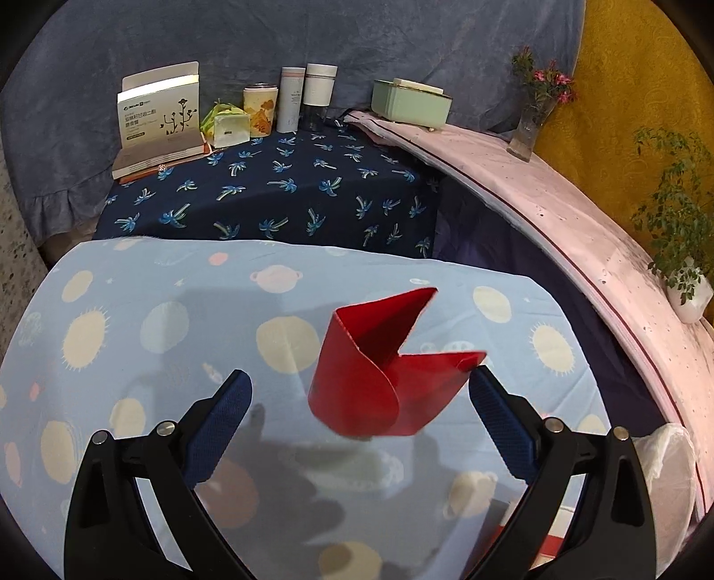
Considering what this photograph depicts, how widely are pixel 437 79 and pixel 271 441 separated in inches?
38.53

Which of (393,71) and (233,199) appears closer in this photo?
(233,199)

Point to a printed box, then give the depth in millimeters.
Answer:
(156, 116), 405 millimeters

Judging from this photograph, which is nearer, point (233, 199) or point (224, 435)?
point (224, 435)

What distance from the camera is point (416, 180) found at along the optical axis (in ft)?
1.806

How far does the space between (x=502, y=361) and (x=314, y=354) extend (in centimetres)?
15.5

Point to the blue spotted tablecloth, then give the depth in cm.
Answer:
[133, 321], 16.8 cm

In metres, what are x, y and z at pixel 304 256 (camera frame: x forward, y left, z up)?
(0.251, 0.050, 0.031)

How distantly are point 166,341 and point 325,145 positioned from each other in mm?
582

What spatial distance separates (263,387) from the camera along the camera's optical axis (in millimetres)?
160

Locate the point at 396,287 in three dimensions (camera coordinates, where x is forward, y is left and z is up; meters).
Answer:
(0.245, -0.035, 0.003)

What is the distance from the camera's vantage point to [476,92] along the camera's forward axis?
2.385 ft

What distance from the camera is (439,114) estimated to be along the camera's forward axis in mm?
607

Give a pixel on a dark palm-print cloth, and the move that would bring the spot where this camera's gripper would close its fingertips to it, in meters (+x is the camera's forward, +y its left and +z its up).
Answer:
(277,191), offset (0.268, 0.127, 0.189)

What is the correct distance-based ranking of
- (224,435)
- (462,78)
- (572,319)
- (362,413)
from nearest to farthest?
(224,435) < (362,413) < (572,319) < (462,78)

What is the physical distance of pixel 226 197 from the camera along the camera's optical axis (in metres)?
0.362

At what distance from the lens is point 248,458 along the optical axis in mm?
127

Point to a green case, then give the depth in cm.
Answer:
(411, 104), 57.1 cm

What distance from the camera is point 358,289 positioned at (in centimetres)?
23.4

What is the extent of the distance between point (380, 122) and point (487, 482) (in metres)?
0.730

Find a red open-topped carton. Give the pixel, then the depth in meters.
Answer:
(357, 388), 0.110 meters

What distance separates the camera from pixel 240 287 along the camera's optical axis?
0.211m
